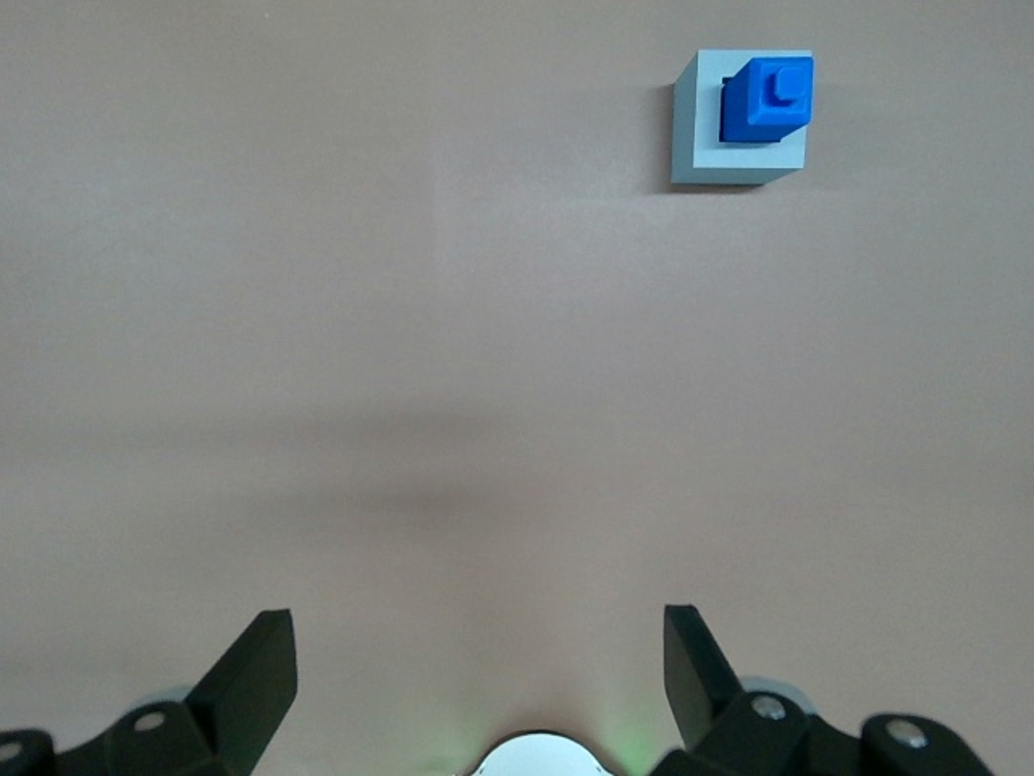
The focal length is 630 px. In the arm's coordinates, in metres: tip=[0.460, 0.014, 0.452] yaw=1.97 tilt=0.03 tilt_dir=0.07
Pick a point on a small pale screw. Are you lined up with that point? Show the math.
Small pale screw: pixel (147, 721)
Where the gripper would land: (521, 369)
Gap right in the image ≈ -0.047 m
Gap up in the image ≈ 0.013 m, after correcting for the viewing angle (in raw pixels, the point is below the landing spot)
Image right, in the arm's axes = (cos(yaw), sin(yaw)) = (cos(1.97), sin(1.97)) = (-0.389, 0.921)
Image up, in the arm's axes = (-sin(yaw), cos(yaw)) = (-0.921, -0.389)
Move = gap right * image right + gap up * image up = -0.047 * (-0.389, 0.921) + 0.013 * (-0.921, -0.389) = (0.006, -0.048) m
Goal = tip + move = (0.460, 0.014) + (0.006, -0.048) = (0.466, -0.034) m
Distance to move = sqrt(0.006^2 + (-0.048)^2) = 0.048 m
Lined up (within 0.02 m)? 0.048 >= 0.02, so no
